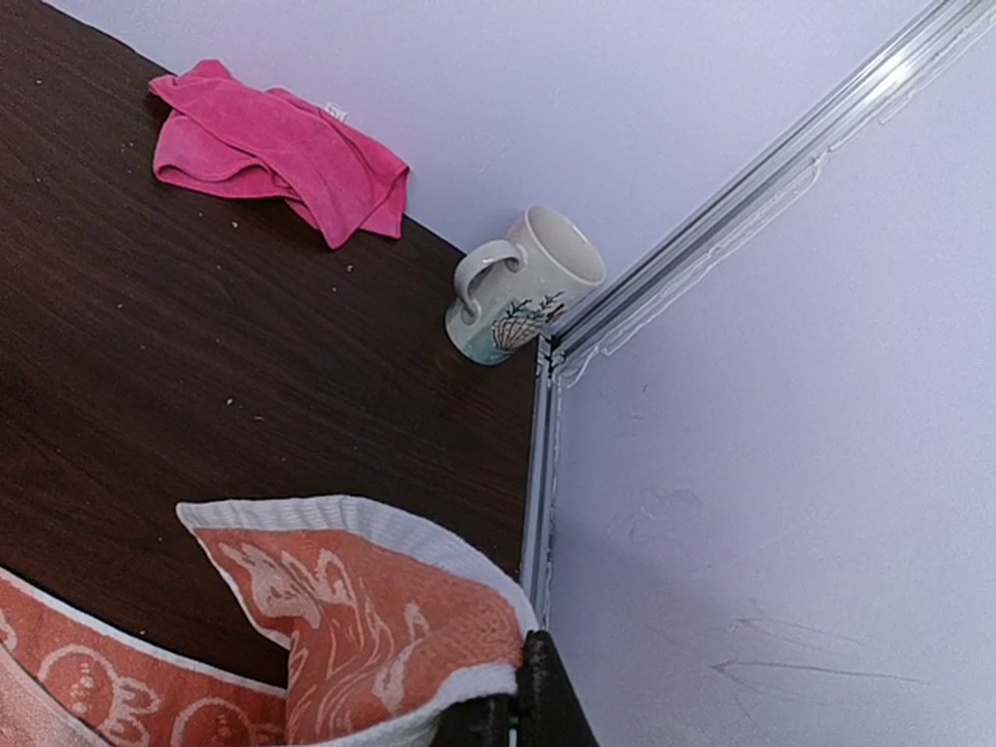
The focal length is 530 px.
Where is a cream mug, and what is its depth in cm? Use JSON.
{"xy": [517, 280], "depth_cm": 42.7}
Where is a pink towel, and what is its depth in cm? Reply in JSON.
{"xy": [234, 140], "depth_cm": 40.5}
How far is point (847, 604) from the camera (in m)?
0.232
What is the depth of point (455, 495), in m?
0.400
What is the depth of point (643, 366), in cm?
52.2
